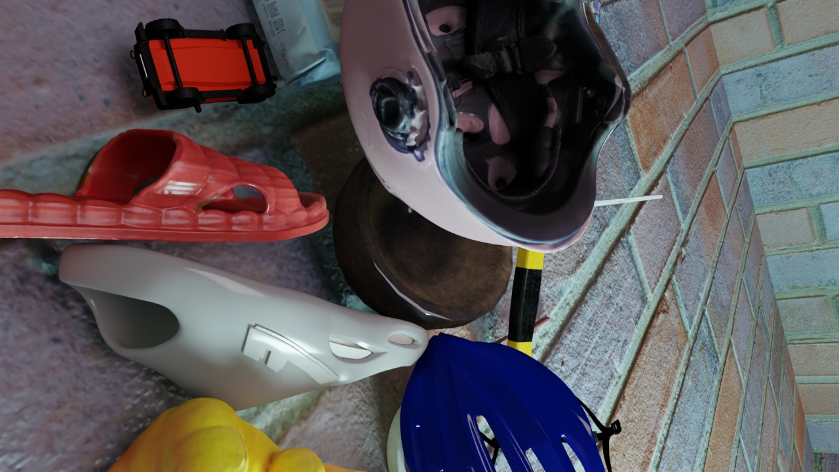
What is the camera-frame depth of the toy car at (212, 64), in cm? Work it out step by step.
Opposite edges: (131, 56), (268, 65)
Actual size across the line of sight ~ 9.1 cm
Size in the image = sqrt((268 - 131)**2 + (65 - 56)**2) = 137 px
Focal length ~ 600 px
Depth = focal length * actual size / size in the image = 600 * 9.1 / 137 = 39.9 cm
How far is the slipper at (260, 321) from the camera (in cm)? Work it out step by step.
Opposite edges: (60, 259), (418, 359)
Actual size across the line of sight ~ 23.8 cm
Size in the image = sqrt((418 - 60)**2 + (359 - 259)**2) = 372 px
Depth = focal length * actual size / size in the image = 600 * 23.8 / 372 = 38.4 cm
